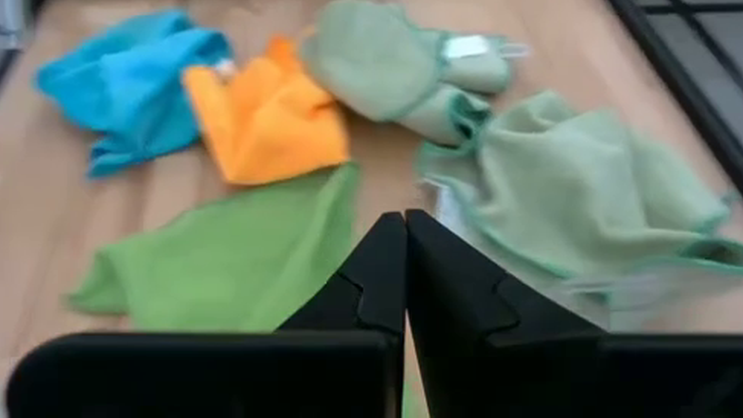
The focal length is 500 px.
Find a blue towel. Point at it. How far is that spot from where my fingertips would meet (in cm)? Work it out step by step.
Where the fingertips would meet: at (401, 230), depth ≈ 10.9 cm
Blue towel: at (112, 83), depth ≈ 46.2 cm
Ahead = object depth - fingertip depth = 46.2 - 10.9 = 35.3 cm
Right of the fingertips ≈ -23.7 cm
Down from the fingertips ≈ -7.8 cm
Distance = sqrt(ahead^2 + right^2 + down^2) = sqrt(35.3^2 + (-23.7)^2 + (-7.8)^2) = 43.2 cm
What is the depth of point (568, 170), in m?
0.392
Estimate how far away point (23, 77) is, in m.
0.535
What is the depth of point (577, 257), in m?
0.384
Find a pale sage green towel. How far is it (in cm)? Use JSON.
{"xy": [580, 196], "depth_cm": 38.5}
